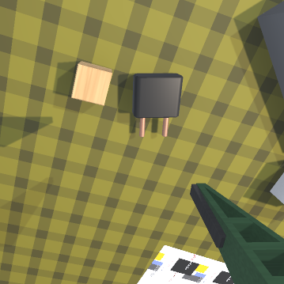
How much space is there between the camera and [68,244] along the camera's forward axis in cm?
22.9

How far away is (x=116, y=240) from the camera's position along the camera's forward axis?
0.237m

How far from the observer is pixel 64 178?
193mm

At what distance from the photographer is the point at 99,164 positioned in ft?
0.630

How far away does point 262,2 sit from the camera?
6.15 inches

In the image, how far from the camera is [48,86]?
0.505 feet

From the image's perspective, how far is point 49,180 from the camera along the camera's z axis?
19.1 centimetres

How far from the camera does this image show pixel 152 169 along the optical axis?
0.204 metres

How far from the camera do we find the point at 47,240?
0.730ft
